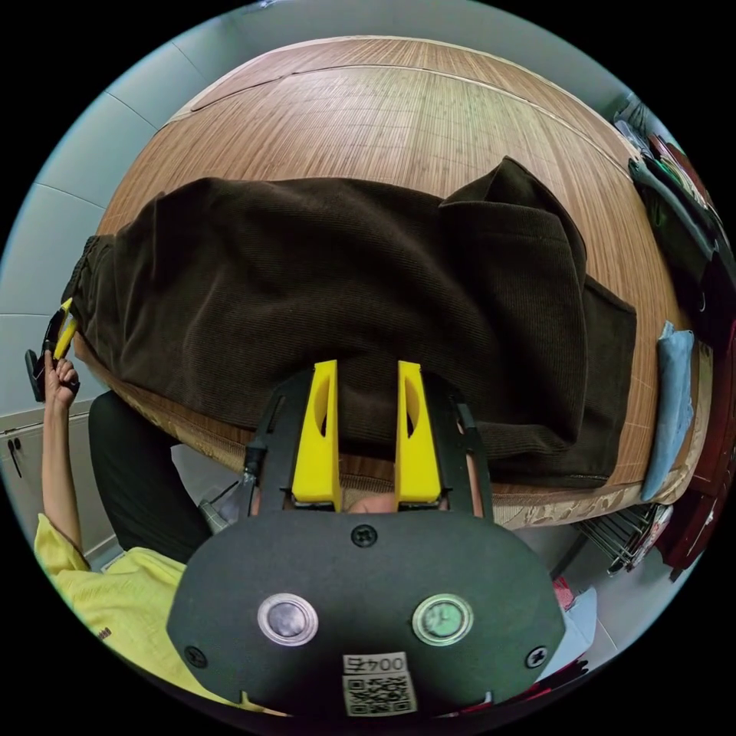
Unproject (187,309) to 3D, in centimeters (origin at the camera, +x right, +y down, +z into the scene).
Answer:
(-22.9, -7.9, 21.3)

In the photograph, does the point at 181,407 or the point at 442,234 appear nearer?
the point at 442,234

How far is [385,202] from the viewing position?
0.19 metres

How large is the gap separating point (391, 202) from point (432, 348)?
0.16 m

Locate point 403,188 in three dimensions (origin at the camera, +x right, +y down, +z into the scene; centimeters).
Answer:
(4.3, -19.9, 18.1)

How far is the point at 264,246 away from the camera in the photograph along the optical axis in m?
0.19

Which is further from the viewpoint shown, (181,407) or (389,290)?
(181,407)

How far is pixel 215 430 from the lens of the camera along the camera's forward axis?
0.23 metres

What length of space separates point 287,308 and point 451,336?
16.0 centimetres

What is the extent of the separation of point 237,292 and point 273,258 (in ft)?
0.18

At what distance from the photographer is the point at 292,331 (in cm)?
19.0

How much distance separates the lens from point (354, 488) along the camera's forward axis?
217 millimetres

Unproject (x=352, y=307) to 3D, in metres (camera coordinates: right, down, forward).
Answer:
(-0.011, -0.057, 0.189)

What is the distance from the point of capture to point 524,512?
0.662 ft

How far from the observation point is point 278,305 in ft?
0.65

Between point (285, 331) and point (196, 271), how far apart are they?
0.586 ft

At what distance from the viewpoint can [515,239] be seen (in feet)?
0.47

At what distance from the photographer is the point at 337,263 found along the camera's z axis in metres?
0.19

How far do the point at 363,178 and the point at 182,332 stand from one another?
0.974ft

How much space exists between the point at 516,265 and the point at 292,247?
8.62 inches
